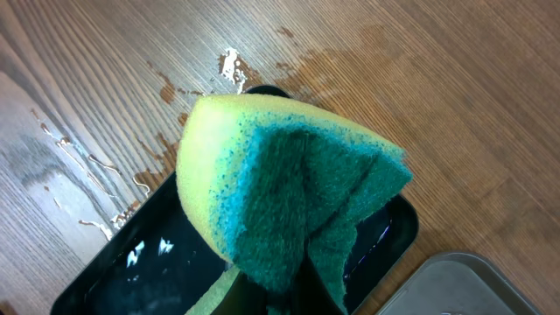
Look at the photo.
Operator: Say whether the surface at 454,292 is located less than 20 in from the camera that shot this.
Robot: yes
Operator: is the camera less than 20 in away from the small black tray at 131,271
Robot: yes
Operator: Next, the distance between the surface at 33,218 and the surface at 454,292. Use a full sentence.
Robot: Between the surface at 33,218 and the surface at 454,292, the distance is 15.9 in.
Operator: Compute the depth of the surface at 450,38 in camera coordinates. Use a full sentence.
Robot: The surface at 450,38 lies at roughly 11.3 in from the camera.
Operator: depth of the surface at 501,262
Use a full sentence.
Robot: Along the camera's viewing axis, the surface at 501,262 is 10.8 in out.
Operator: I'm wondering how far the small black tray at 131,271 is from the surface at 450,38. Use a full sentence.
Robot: Taking depth into account, the surface at 450,38 and the small black tray at 131,271 are 15.2 in apart.
